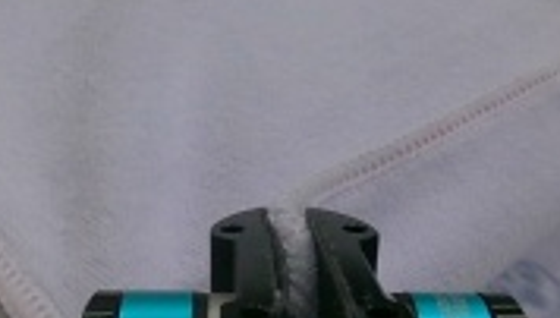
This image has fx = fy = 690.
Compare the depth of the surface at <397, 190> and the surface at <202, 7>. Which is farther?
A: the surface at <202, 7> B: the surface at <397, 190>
A: the surface at <202, 7>

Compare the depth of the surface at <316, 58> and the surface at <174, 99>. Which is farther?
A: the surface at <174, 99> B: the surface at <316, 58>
B: the surface at <316, 58>

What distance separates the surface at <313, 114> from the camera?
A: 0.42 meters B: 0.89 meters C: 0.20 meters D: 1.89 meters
C: 0.20 meters

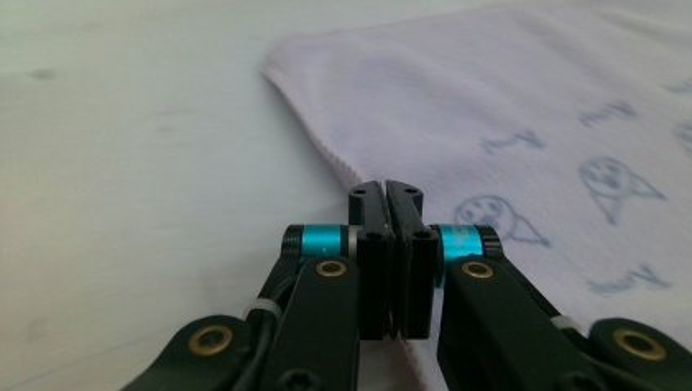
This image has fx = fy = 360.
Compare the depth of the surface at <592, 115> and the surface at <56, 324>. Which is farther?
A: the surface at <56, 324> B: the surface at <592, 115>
B: the surface at <592, 115>

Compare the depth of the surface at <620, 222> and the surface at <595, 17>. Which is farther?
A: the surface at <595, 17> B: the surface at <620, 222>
A: the surface at <595, 17>

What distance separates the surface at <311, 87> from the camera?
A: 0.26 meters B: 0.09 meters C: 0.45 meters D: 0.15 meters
D: 0.15 meters

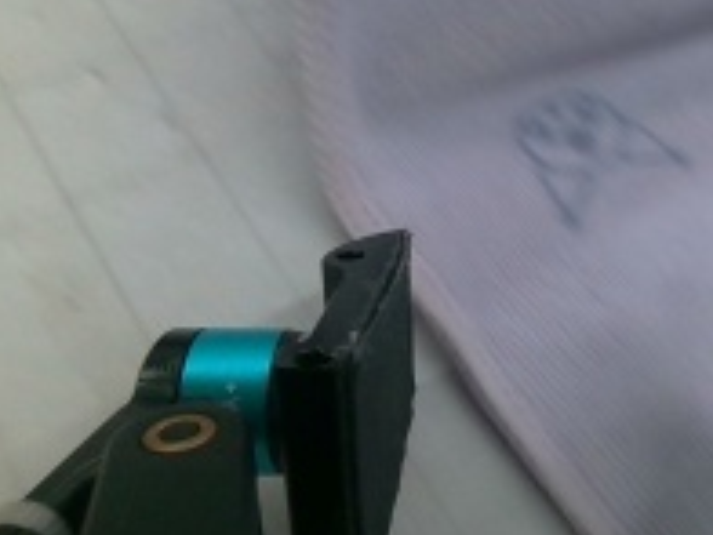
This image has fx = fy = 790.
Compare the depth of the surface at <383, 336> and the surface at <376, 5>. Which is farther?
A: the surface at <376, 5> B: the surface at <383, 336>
A: the surface at <376, 5>

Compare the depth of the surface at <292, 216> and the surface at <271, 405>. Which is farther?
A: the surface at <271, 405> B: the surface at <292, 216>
B: the surface at <292, 216>

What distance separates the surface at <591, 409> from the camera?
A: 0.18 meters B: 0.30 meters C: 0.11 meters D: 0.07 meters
C: 0.11 meters

